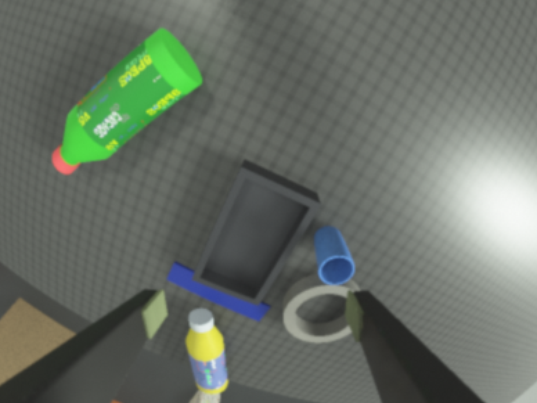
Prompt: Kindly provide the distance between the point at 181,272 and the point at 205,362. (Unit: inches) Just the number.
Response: 5.0

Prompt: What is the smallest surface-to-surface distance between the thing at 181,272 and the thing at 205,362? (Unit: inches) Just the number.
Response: 0.5

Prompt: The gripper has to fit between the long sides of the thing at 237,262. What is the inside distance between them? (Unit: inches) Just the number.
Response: 2.6

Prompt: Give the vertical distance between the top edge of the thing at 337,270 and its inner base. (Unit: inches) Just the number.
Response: 2.3

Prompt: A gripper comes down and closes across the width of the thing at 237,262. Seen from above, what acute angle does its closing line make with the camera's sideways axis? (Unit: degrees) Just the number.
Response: 22

